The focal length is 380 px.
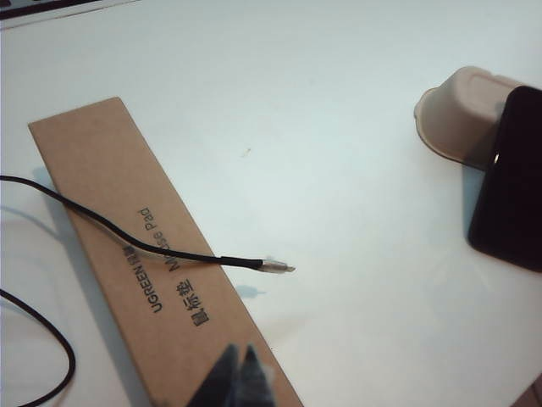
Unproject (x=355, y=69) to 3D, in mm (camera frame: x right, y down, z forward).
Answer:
(93, -164, 466)

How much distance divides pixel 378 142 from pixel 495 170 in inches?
4.43

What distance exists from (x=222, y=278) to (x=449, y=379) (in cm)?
19.0

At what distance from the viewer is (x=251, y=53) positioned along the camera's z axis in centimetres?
45.2

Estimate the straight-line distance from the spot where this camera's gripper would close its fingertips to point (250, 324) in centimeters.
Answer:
13.2

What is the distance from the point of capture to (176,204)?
0.256 metres

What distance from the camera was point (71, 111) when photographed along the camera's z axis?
28.6cm

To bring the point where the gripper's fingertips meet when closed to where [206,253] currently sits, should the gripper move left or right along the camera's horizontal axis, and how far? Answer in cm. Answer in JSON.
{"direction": "left", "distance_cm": 3.6}

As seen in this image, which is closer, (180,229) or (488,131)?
(180,229)

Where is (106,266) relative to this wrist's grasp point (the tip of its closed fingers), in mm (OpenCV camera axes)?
(-93, -1, 134)

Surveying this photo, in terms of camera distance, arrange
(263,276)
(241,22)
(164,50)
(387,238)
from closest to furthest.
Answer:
1. (263,276)
2. (387,238)
3. (164,50)
4. (241,22)

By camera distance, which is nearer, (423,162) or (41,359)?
(41,359)

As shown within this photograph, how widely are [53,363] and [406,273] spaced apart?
27.3cm

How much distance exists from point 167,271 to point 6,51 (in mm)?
336

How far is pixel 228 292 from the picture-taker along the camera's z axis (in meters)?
0.230

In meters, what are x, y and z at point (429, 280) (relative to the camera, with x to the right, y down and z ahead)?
(0.129, 0.065, 0.329)

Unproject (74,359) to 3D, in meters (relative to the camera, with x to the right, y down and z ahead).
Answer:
(-0.136, 0.104, 0.259)

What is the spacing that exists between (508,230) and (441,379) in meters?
0.150

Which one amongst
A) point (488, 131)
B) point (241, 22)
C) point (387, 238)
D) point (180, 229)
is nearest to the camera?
point (180, 229)

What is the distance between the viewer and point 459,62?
1.655 ft

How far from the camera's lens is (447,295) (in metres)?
0.324

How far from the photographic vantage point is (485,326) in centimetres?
31.5

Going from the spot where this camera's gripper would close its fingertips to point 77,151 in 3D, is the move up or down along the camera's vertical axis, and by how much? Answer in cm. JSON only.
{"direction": "up", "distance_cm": 7.5}

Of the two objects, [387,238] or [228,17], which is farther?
[228,17]

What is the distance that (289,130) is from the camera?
1.306ft

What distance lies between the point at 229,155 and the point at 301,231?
103 millimetres

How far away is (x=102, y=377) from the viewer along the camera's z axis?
0.256 m
